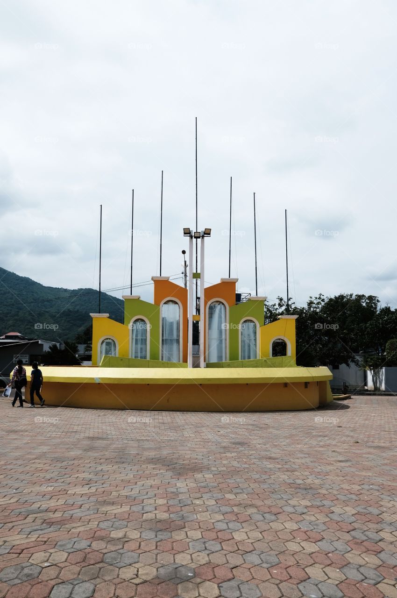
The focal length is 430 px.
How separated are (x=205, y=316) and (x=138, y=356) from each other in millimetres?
3706

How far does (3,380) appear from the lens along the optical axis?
26328 millimetres

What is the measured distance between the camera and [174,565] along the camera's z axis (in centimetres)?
341

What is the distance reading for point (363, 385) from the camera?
38.3 meters

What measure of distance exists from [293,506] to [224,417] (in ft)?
27.7

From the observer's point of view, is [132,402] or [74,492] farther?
[132,402]

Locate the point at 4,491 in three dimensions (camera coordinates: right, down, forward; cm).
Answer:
(-234, 231, 520)

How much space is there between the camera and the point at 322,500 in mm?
5098

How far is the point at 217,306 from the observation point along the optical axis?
21.2 m

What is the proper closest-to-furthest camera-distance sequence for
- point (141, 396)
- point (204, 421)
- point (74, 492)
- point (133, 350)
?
1. point (74, 492)
2. point (204, 421)
3. point (141, 396)
4. point (133, 350)

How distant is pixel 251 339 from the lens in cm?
2128

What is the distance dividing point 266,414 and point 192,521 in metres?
10.3

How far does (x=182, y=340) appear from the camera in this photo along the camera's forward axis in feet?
67.9

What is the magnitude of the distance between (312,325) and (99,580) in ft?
119

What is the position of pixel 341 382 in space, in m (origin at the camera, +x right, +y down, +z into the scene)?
(13.45, 7.83, 40.56)

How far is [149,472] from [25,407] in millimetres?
10544

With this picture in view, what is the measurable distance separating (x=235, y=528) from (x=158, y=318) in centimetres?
1678

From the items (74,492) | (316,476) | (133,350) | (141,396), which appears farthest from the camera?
(133,350)

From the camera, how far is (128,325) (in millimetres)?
20672

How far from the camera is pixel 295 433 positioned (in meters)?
10.4

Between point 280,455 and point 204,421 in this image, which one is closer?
point 280,455

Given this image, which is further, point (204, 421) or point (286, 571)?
point (204, 421)

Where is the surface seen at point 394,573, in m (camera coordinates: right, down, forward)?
(1.55, 2.17, 3.41)
